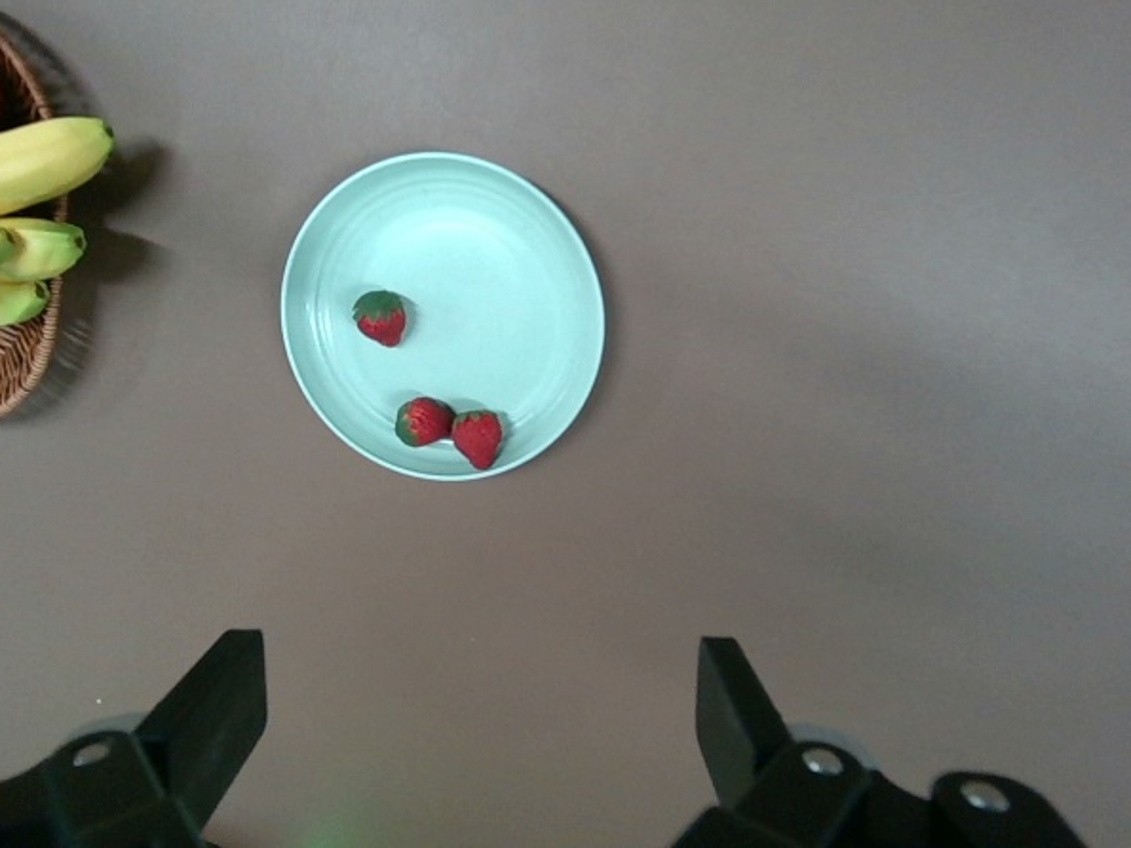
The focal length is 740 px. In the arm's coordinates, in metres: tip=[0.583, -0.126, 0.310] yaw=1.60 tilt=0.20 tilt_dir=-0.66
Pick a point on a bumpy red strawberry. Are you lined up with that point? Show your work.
Bumpy red strawberry: pixel (381, 316)
Where the gripper would land: (572, 386)
Offset right in the picture ≈ -0.113 m
Offset up in the picture ≈ 0.045 m
Picture right, in the arm's axes = (cos(yaw), sin(yaw)) = (cos(1.60), sin(1.60)) = (-0.029, 1.000)
Picture up, in the arm's axes = (-sin(yaw), cos(yaw)) = (-1.000, -0.029)
Move = offset right × picture right + offset up × picture up = -0.113 × (-0.029, 1.000) + 0.045 × (-1.000, -0.029) = (-0.042, -0.114) m
New position = tip + move = (0.583, -0.126) + (-0.042, -0.114) = (0.541, -0.240) m
Distance to move = √((-0.042)² + (-0.114)²) = 0.121 m
Lined up (within 0.02 m)? 0.121 ≥ 0.02, so no
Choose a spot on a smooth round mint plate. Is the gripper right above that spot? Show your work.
Smooth round mint plate: pixel (491, 269)
Where the gripper would land: (572, 386)
Offset right in the picture ≈ -0.049 m
Offset up in the picture ≈ 0.070 m
Picture right, in the arm's axes = (cos(yaw), sin(yaw)) = (cos(1.60), sin(1.60)) = (-0.029, 1.000)
Picture up, in the arm's axes = (-sin(yaw), cos(yaw)) = (-1.000, -0.029)
Move = offset right × picture right + offset up × picture up = -0.049 × (-0.029, 1.000) + 0.070 × (-1.000, -0.029) = (-0.069, -0.051) m
New position = tip + move = (0.583, -0.126) + (-0.069, -0.051) = (0.514, -0.177) m
Distance to move = √((-0.069)² + (-0.051)²) = 0.086 m
Lined up (within 0.02 m)? 0.086 ≥ 0.02, so no
